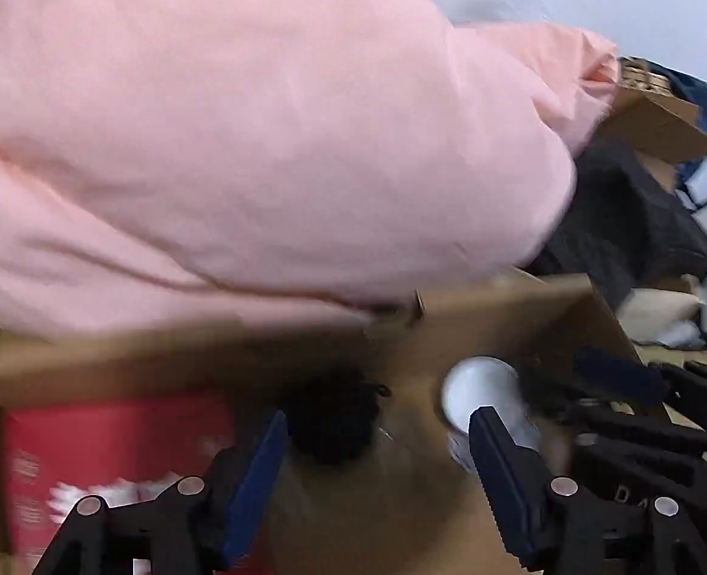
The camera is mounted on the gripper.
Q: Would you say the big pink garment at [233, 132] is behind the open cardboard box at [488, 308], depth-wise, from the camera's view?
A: no
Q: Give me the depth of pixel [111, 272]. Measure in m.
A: 0.118 metres
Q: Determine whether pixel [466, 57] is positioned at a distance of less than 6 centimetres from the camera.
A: no
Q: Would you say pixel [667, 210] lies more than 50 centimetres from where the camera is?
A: no
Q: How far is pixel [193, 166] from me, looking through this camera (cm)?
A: 10.0 centimetres
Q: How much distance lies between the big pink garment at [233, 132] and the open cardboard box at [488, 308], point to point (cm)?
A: 13.4 centimetres
